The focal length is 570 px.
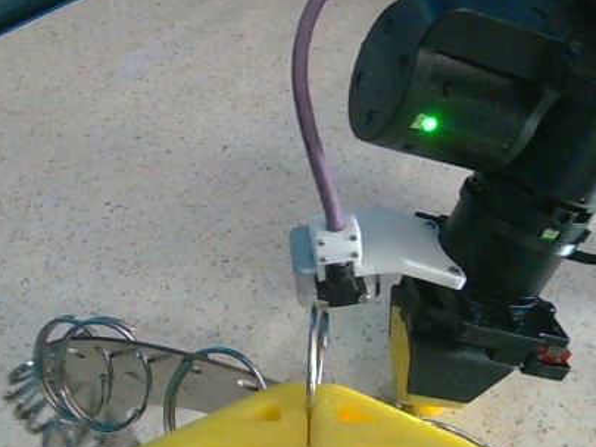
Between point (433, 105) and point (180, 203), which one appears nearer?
point (433, 105)

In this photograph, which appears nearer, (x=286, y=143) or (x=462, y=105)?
(x=462, y=105)

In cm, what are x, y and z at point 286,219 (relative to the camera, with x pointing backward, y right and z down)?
(-43.8, -0.9, -0.3)

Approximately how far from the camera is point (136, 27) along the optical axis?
23.63 inches

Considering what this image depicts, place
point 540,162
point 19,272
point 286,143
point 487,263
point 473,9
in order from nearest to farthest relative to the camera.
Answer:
point 473,9 → point 540,162 → point 487,263 → point 19,272 → point 286,143

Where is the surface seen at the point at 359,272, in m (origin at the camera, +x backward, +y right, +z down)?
(-0.259, 0.028, 0.022)

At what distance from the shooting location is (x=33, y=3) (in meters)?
0.613

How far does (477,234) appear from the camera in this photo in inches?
10.15

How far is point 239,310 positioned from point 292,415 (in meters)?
0.306

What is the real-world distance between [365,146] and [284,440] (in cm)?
44.4

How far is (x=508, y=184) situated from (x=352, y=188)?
225mm

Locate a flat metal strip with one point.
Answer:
[159, 375]

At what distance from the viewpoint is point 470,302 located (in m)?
0.260

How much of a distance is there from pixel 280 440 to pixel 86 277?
1.139 ft

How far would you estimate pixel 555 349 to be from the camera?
0.859 ft

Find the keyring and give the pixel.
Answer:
(315, 349)

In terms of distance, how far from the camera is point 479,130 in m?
0.217

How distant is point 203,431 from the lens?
0.075 meters

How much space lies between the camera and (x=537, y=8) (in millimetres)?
213
